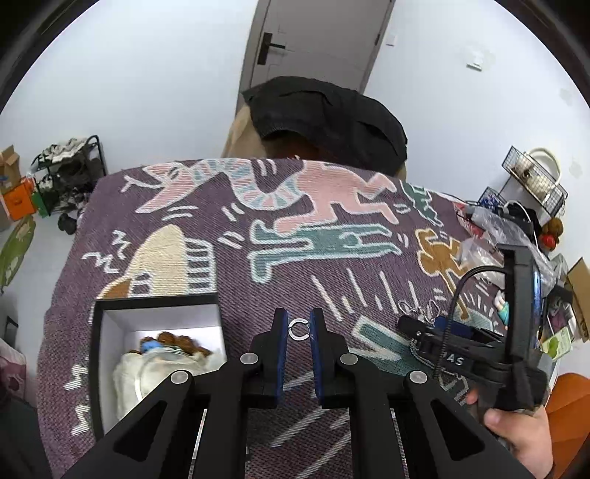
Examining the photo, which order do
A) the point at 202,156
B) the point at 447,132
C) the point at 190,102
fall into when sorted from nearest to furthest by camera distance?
the point at 447,132 → the point at 190,102 → the point at 202,156

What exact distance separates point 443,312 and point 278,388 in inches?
11.36

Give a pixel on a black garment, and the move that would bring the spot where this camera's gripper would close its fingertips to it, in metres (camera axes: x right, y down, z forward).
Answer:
(325, 118), offset (0.072, -0.384, 0.367)

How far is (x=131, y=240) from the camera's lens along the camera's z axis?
22.6 cm

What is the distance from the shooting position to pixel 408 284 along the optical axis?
0.280 meters

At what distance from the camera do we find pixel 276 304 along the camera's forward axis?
0.221 metres

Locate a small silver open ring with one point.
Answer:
[298, 329]

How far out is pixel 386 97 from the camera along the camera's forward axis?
1.121 m

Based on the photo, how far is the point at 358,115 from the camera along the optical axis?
1.671 ft

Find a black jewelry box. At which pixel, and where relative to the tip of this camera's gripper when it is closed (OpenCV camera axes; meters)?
(155, 306), offset (-0.104, 0.002, 0.011)

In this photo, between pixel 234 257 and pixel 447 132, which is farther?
pixel 447 132

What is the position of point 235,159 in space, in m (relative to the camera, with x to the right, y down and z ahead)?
(-0.098, -0.154, 0.330)

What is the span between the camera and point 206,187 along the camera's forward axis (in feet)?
1.029

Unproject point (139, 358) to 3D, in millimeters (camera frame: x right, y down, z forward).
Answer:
(-101, 66, 109)

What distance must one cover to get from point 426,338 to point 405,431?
0.402ft

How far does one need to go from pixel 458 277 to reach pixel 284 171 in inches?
13.65

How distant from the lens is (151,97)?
3.100ft

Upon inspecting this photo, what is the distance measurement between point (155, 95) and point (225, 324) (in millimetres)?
1550

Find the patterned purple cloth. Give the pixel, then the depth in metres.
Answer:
(236, 265), 0.241 metres

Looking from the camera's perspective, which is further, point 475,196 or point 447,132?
point 447,132

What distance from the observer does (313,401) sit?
0.545ft
